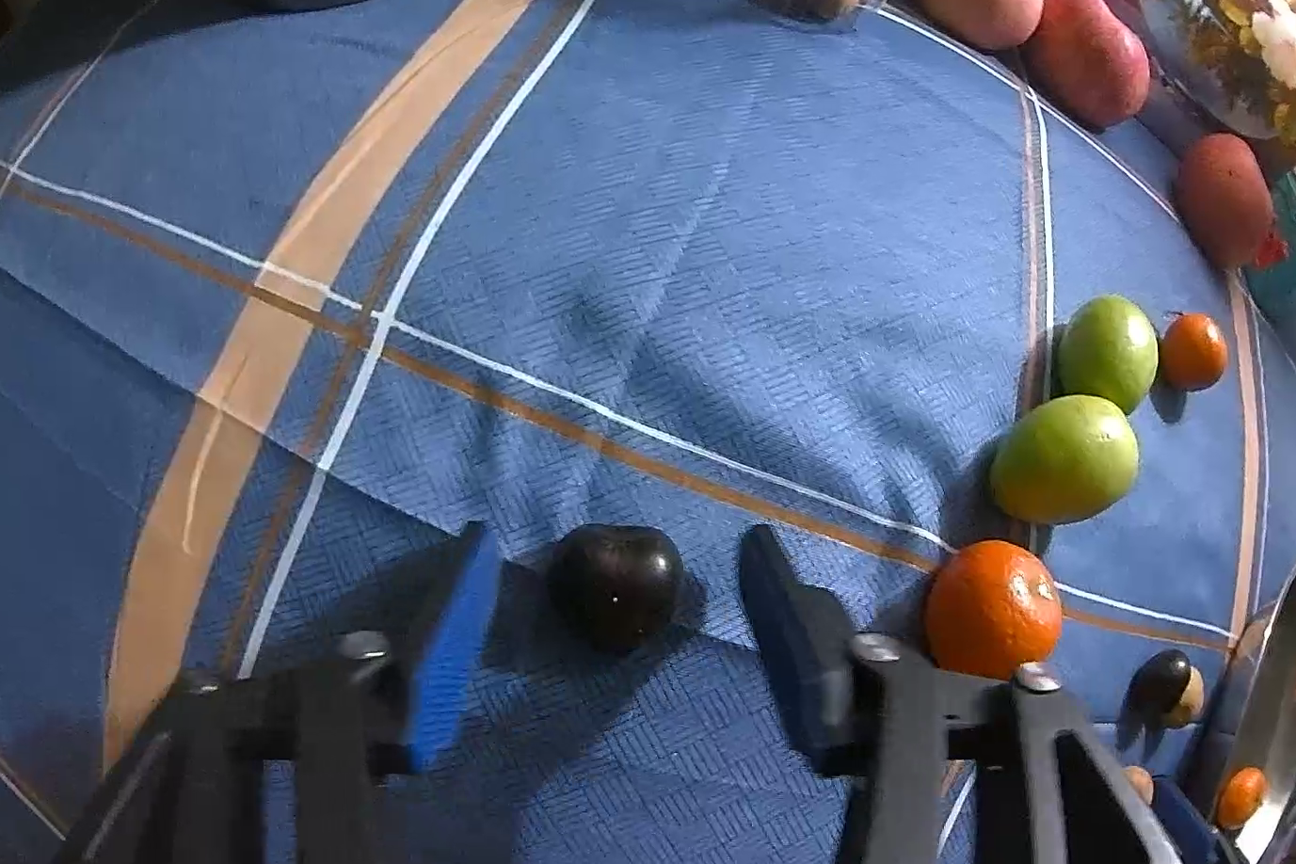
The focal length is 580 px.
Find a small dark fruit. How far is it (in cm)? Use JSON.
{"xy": [615, 580], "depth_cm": 10.8}
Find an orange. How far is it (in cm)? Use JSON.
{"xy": [991, 605], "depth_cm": 10.5}
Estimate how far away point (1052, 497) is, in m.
0.12
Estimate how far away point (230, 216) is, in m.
0.14
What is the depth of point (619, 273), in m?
0.15
